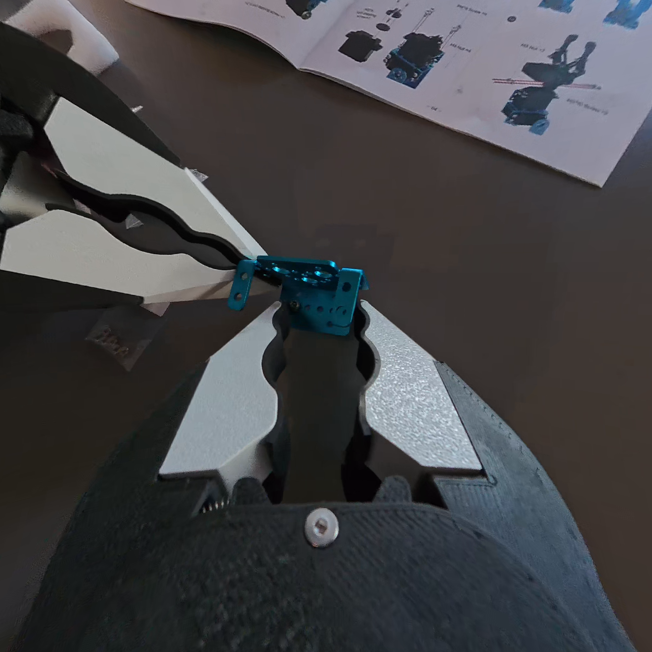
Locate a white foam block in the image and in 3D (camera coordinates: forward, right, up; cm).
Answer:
(58, 34), at (26.3, -24.4, 26.6)

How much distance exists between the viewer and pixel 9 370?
17.9 cm

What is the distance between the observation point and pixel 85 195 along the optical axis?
10.8 cm

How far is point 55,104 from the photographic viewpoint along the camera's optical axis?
0.098m

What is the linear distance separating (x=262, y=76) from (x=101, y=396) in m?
0.244

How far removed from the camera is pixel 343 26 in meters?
0.211

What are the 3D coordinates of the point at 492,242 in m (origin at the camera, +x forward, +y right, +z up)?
(0.156, 0.090, 0.045)

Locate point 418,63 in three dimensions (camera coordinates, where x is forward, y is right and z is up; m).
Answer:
(0.194, 0.062, 0.176)

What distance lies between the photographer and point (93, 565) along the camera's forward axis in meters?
0.049

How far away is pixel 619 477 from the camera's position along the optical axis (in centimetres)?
12.1

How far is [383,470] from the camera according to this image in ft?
0.233

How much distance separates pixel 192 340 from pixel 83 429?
3.07 inches

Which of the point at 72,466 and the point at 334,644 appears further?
the point at 72,466

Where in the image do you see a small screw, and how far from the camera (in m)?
(294, 303), 0.139 m

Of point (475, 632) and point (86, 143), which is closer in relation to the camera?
point (475, 632)

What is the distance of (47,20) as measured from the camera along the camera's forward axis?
0.262 metres

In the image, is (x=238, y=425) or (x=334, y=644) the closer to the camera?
(x=334, y=644)

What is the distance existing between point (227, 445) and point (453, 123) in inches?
8.46

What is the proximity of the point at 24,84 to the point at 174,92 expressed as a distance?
0.544 feet
